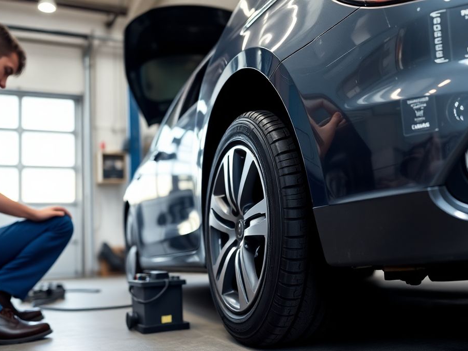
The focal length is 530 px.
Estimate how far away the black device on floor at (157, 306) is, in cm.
192.8
